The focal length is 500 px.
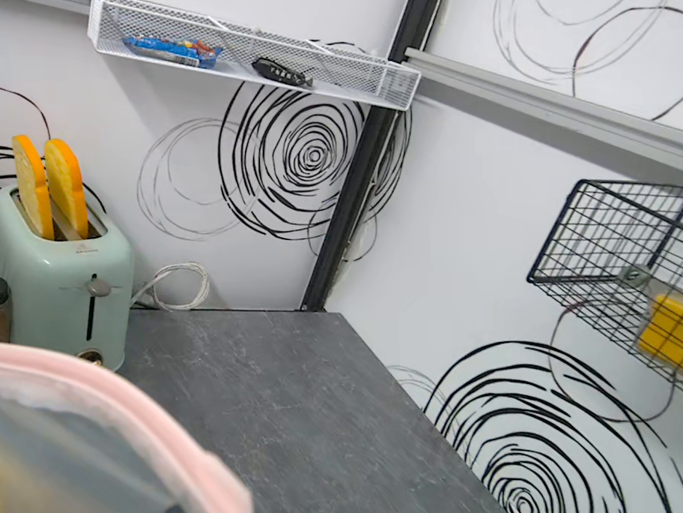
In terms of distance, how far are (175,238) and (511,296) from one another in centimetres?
47.0

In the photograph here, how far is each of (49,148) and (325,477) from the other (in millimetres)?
480

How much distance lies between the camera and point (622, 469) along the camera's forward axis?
2.009 ft

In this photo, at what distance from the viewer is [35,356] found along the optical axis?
97 millimetres

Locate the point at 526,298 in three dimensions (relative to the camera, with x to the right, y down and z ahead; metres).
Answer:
(0.209, 0.046, 0.702)

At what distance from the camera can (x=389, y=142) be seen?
0.878 meters

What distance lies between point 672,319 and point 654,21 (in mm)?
332

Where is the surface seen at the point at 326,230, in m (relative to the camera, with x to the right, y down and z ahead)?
(-0.034, -0.044, 0.922)

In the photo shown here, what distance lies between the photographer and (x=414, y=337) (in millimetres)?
823

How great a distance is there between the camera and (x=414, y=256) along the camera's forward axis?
84.1 cm

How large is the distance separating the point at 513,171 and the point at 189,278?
1.529 ft

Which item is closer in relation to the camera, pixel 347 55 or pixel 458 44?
pixel 347 55

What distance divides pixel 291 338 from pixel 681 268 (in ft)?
1.526

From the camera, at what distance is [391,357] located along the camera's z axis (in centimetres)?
85.2

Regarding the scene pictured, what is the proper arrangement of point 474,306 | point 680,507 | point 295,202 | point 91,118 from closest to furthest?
point 680,507 < point 91,118 < point 474,306 < point 295,202

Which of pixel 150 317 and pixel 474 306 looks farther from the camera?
pixel 474 306

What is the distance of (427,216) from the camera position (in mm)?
828

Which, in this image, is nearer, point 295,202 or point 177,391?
point 177,391

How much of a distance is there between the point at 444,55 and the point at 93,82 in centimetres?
50.5

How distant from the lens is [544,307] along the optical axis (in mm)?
685

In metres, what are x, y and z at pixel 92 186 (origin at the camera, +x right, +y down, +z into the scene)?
(-0.355, -0.094, 0.655)

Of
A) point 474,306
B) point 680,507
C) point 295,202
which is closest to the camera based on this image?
point 680,507

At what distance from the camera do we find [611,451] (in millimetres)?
621
